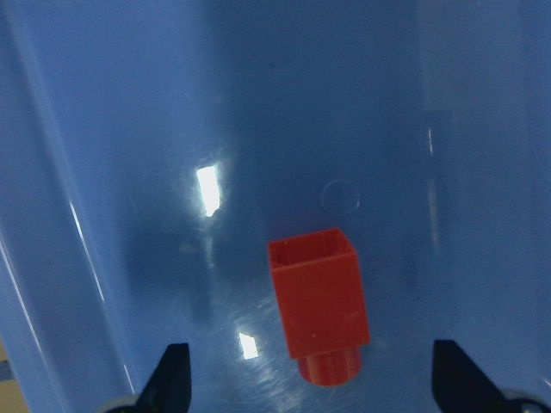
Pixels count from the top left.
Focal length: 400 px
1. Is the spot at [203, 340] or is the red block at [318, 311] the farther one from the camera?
spot at [203, 340]
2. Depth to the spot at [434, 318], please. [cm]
19.7
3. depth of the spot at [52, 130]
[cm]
16.7
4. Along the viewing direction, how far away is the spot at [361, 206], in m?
0.184
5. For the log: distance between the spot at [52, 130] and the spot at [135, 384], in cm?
12.8
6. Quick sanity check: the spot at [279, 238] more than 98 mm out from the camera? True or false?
True
